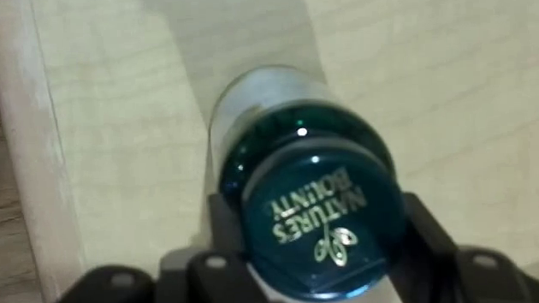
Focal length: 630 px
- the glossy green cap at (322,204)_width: 4 centimeters.
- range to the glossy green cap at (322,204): 15 centimeters.
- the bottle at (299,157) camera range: 15 centimeters.
